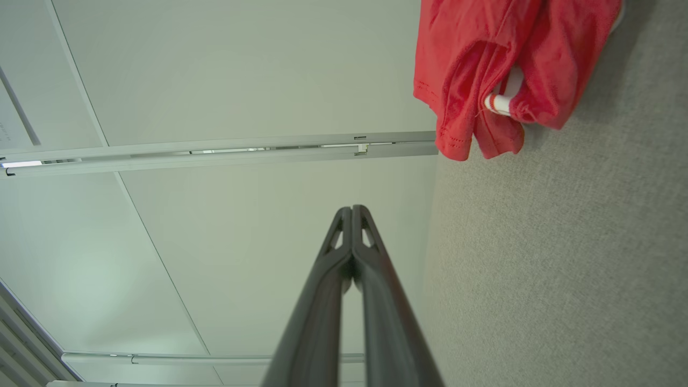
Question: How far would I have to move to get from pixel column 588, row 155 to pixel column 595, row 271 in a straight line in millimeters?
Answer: 61

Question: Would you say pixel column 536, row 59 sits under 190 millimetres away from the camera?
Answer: yes

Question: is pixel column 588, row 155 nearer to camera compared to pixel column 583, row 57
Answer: no

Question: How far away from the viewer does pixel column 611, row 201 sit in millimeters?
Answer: 122

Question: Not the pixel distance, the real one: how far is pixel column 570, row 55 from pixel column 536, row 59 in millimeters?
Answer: 12

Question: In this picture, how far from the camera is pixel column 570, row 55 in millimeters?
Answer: 107

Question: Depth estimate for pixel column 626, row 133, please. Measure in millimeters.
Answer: 112

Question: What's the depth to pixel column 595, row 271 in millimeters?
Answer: 133

